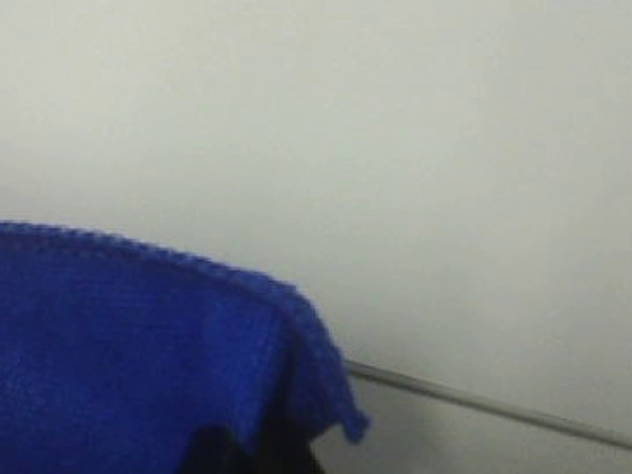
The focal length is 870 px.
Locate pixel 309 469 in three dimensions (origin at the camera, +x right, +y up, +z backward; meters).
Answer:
(-0.001, -0.027, -0.100)

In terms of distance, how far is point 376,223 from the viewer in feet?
0.666

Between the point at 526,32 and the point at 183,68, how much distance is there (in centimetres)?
8.7

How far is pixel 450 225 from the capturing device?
0.667 ft

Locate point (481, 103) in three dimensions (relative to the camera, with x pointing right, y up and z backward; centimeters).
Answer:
(4.0, 3.2, -21.7)

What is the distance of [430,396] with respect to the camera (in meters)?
0.186

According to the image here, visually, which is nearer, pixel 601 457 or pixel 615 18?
pixel 601 457

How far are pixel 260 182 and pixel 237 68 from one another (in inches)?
1.30

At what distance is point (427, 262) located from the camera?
200 mm

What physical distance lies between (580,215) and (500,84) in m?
0.038

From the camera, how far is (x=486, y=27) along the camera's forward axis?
0.227m

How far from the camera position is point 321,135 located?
212mm

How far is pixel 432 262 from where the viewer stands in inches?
7.87

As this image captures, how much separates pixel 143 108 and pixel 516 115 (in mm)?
91

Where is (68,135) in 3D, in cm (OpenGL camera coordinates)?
(-6.1, 2.5, -21.1)

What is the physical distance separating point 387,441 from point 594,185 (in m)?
0.078

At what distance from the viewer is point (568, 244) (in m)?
0.203

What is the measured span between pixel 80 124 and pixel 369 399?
0.097 metres

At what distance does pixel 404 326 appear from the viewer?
0.193m
